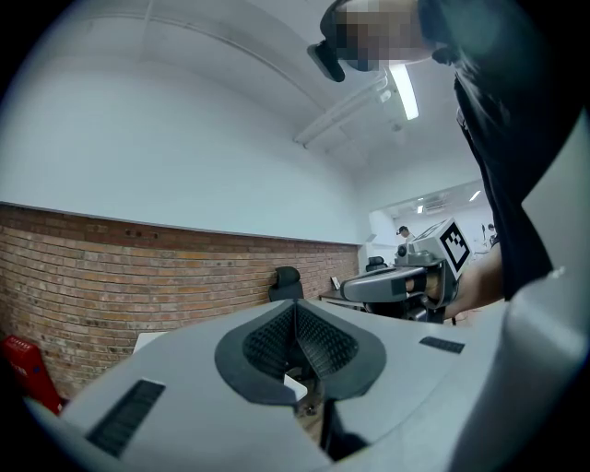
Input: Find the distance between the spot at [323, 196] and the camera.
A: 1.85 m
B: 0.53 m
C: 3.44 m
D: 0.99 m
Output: A
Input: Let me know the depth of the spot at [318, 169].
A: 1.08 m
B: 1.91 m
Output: B
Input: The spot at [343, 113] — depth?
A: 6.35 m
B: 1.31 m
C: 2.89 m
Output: B
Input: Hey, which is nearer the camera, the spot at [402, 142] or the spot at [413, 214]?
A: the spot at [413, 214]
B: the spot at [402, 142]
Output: B
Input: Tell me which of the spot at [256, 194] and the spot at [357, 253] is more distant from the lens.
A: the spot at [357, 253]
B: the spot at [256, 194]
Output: A
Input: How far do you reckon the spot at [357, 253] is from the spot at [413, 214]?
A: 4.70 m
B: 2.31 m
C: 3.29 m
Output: A
